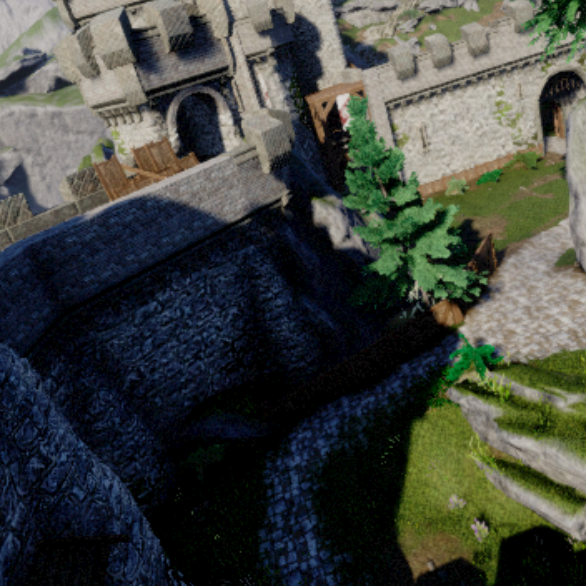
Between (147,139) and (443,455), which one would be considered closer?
(443,455)

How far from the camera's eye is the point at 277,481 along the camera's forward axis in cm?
2020

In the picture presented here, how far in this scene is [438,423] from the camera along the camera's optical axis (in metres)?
18.4

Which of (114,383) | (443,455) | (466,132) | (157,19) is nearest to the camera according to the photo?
(443,455)

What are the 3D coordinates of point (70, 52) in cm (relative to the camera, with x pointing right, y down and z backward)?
(-1034, -1129, -2377)

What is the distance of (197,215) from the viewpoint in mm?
20958

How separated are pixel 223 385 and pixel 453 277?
10.8 m

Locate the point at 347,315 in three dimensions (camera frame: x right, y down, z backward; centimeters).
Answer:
(258, 88, -2530)

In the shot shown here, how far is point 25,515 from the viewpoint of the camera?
11687 millimetres

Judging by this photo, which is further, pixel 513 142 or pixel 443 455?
pixel 513 142

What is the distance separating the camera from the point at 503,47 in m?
38.2

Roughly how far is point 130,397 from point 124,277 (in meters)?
4.79

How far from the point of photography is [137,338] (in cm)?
2095

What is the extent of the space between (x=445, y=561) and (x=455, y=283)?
30.0 ft

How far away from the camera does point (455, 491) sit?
17047 mm

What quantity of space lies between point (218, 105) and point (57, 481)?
1891cm

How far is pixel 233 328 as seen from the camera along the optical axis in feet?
77.8

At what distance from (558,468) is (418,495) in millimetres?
4464

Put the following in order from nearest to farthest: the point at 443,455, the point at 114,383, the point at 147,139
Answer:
the point at 443,455 < the point at 114,383 < the point at 147,139

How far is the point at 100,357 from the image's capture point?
2018 centimetres

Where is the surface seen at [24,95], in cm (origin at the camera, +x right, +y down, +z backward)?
(-4023, -2990, -7762)

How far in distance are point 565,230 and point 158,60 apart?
961 inches

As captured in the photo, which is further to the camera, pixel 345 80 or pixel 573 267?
pixel 345 80
